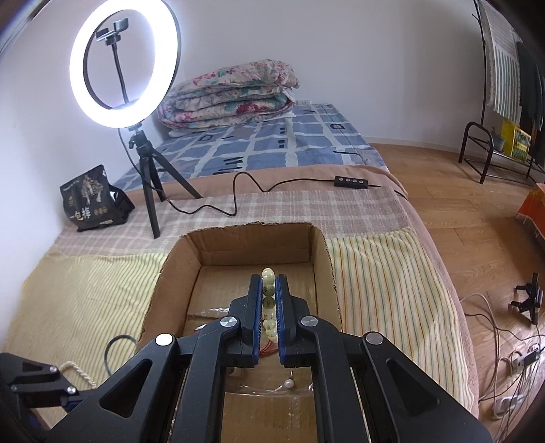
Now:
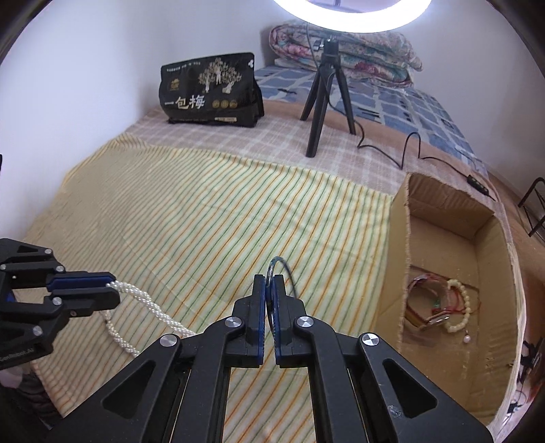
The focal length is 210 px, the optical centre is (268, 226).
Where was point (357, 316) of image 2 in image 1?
hidden
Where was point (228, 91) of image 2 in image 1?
[99, 200]
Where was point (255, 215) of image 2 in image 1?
[109, 300]
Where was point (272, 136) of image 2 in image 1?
[133, 227]
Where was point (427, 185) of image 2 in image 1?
[210, 236]
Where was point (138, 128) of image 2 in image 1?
[61, 240]
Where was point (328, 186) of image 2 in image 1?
[153, 264]
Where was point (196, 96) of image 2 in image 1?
[84, 208]
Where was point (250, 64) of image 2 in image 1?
[103, 174]
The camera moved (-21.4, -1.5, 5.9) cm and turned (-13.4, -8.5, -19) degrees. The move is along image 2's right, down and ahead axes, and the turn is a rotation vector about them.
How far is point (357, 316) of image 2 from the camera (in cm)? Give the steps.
In image 1: hidden, so can't triangulate
Depth by eye ≈ 16.6 cm
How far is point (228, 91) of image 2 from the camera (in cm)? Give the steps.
In image 1: (99, 200)
Lens distortion: too large to triangulate
Depth by eye ≈ 33.4 cm
